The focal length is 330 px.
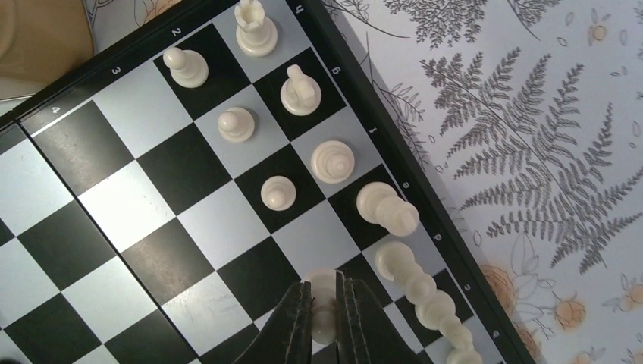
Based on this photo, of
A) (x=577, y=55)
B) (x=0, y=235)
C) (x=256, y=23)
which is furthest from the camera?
(x=577, y=55)

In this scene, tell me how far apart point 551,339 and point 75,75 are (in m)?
0.287

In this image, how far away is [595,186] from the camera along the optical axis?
0.606ft

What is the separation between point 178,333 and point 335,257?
8.5 cm

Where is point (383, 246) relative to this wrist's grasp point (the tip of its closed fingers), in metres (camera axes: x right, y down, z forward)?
(0.027, -0.004, 0.062)

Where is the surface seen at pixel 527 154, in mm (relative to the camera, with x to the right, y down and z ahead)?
(114, -17, 179)

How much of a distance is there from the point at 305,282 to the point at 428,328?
107 mm

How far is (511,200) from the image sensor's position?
18.1 centimetres

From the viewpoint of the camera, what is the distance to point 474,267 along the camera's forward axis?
0.166 meters

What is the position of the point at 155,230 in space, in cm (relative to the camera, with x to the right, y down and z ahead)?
(-7.8, 2.1, 15.0)

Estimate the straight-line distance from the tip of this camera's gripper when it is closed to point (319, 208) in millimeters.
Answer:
64

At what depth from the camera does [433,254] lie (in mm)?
163

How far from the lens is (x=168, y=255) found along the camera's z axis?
152 mm

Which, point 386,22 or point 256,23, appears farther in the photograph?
point 386,22

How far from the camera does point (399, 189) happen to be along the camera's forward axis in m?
0.158

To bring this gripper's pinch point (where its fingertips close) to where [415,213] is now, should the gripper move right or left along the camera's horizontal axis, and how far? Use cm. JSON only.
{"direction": "right", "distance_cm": 3.1}

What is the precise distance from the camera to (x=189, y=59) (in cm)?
13.4

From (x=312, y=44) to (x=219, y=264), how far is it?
11.1 centimetres

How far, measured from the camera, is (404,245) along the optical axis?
15.7 centimetres

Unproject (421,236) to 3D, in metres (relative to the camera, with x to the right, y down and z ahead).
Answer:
(0.049, 0.025, 0.161)

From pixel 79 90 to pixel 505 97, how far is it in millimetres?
209

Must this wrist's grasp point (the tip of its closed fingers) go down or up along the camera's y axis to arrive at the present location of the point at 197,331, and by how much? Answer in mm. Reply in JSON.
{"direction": "down", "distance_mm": 37}

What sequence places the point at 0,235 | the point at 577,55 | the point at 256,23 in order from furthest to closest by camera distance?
the point at 577,55 → the point at 0,235 → the point at 256,23

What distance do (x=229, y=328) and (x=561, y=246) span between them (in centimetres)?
18.9

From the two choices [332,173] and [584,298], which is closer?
[332,173]

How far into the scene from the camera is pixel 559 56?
17.5 cm
